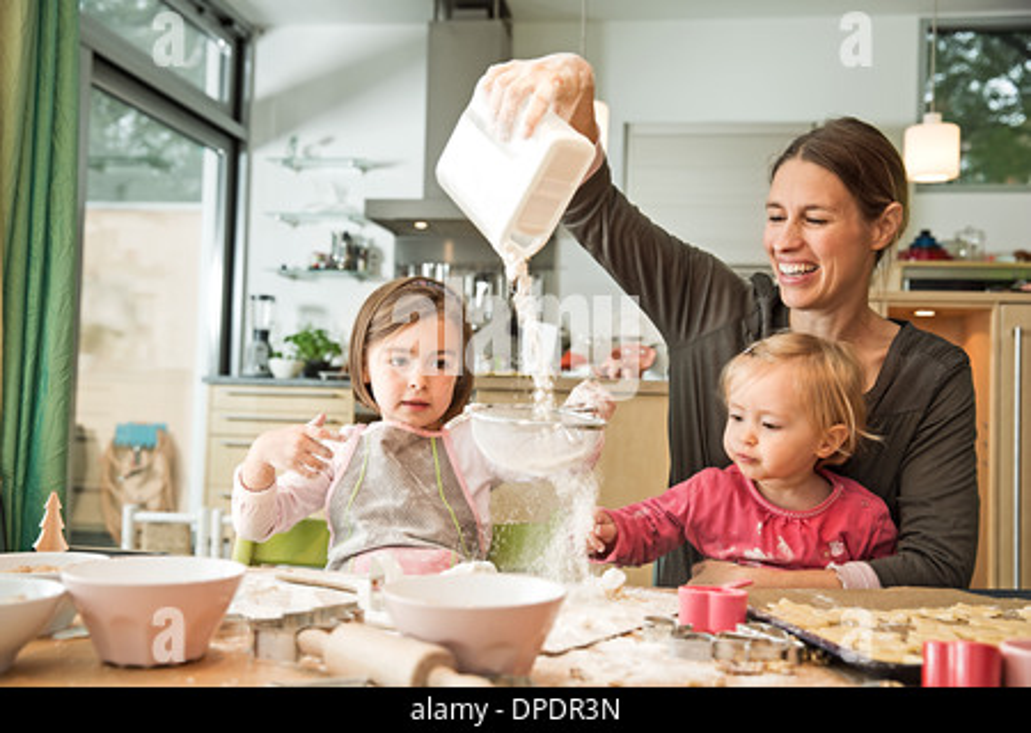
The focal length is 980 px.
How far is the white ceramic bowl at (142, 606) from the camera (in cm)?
66.3
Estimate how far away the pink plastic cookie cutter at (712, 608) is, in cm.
82.0
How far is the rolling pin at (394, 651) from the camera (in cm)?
60.9
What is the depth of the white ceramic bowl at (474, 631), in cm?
62.5
